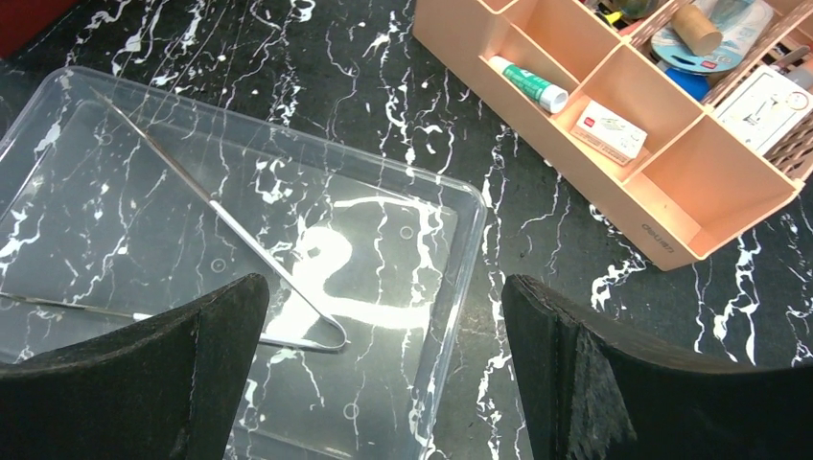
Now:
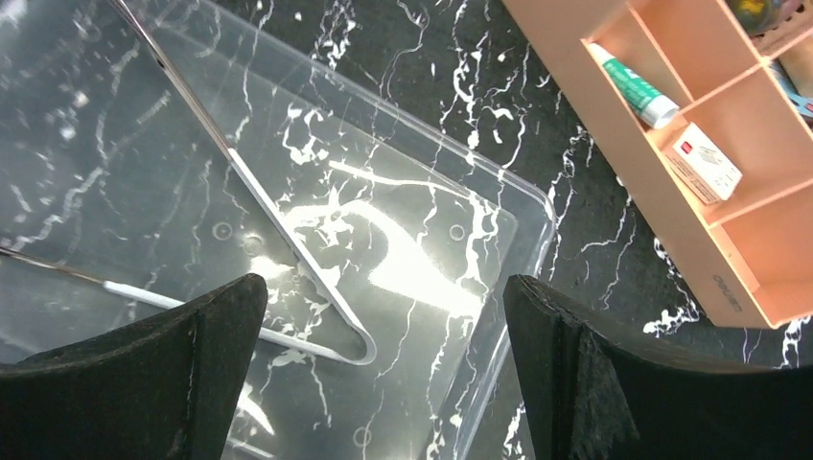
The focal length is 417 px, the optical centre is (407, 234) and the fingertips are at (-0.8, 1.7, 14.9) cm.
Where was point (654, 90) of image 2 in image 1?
[544, 82]
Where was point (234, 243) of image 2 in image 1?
[228, 273]
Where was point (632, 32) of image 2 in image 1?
[520, 40]
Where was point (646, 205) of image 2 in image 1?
[574, 178]
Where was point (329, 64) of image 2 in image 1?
[283, 122]
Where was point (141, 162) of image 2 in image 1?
[152, 225]
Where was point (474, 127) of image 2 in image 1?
[409, 146]
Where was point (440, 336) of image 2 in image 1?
[406, 319]
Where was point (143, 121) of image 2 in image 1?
[149, 195]
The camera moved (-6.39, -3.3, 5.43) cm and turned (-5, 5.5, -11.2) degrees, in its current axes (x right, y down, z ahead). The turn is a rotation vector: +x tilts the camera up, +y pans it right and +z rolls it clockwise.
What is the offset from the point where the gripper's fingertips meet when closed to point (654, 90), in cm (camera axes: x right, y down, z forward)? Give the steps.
Match in image 1: (544, 82)
Lens distortion: small
Without the rotation = (544, 82) rotated by (5, -5.5, 11.2) degrees = (535, 71)
Parallax in x = 535 - 654 = -119 px
Pixels from centre = 535 - 407 = 128 px
Depth = (focal length * move right - pixels from centre * move ahead) / parallax = (417 * (-6.39) - 128 * 5.43) / (-119) = (-2664.63 - 695.04) / (-119) = -3359.67 / (-119) = 28.2 cm
Right of the camera ~ 16.9 cm
Down from the camera ~ -9.8 cm
From the fingertips = (right, down, depth) - fingertips = (16.9, -9.8, 28.2) - (-0.8, 1.7, 14.9) = (17.7, -11.5, 13.3) cm
Is that point where the fingertips would close? no
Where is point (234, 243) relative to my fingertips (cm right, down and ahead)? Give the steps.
Match in image 1: (228, 273)
Lens distortion: small
Without the rotation = (228, 273) rotated by (5, -5.5, 11.2) degrees = (178, 197)
Parallax in x = 178 - 234 = -56 px
Pixels from centre = 178 - 407 = -229 px
Depth = (focal length * move right - pixels from centre * move ahead) / parallax = (417 * (-6.39) - (-229) * 5.43) / (-56) = (-2664.63 - (-1243.47)) / (-56) = -1421.16 / (-56) = 25.4 cm
Right of the camera = (x - centre x) * depth / focal length = (234 - 407) * 25.4 / 417 = -10.5 cm
Down from the camera = (y - centre y) * depth / focal length = (243 - 234) * 25.4 / 417 = 0.5 cm
From the fingertips = (right, down, depth) - fingertips = (-10.5, 0.5, 25.4) - (-0.8, 1.7, 14.9) = (-9.7, -1.2, 10.5) cm
Is that point where the fingertips would close? no
